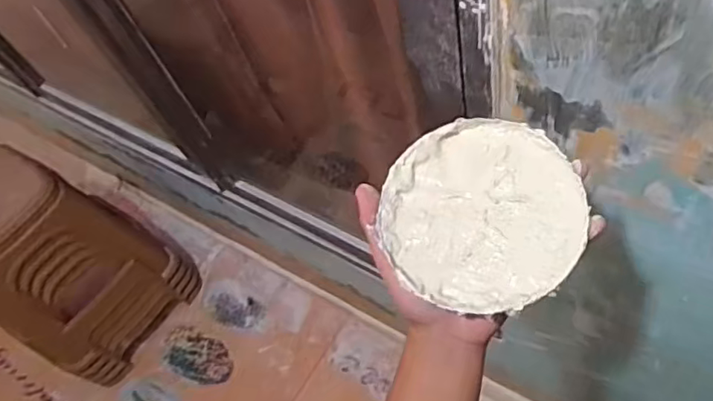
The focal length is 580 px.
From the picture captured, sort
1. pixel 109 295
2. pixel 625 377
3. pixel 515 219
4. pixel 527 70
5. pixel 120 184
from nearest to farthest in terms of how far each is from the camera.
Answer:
1. pixel 515 219
2. pixel 527 70
3. pixel 625 377
4. pixel 109 295
5. pixel 120 184

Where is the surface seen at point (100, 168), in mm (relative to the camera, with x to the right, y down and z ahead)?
(-780, -112, 1945)

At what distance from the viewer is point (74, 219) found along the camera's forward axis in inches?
55.20

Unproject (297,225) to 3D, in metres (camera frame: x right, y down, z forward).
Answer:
(-0.131, 0.055, 1.444)

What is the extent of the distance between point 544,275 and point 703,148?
191mm

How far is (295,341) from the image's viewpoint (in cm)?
164.8

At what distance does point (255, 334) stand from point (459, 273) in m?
1.33

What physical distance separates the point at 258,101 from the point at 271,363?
27.91 inches

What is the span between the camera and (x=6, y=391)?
5.449 feet

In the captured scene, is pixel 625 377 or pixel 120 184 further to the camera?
pixel 120 184

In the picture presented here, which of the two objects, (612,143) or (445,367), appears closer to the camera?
(445,367)

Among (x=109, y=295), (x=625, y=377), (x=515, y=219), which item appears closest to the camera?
(x=515, y=219)

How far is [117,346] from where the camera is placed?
63.89 inches

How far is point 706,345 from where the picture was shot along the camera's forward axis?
2.360 ft

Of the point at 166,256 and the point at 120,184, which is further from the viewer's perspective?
the point at 120,184

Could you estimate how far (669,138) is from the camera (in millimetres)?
461

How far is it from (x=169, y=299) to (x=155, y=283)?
90 mm

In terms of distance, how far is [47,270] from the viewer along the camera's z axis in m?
1.39

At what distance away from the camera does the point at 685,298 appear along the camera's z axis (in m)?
0.65

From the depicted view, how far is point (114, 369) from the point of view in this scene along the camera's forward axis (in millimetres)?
1663

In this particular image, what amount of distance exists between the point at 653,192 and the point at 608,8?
22.0cm

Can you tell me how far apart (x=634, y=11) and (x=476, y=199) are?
0.18m

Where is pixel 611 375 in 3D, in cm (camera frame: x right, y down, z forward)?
(44.1, 29.9, 97.2)
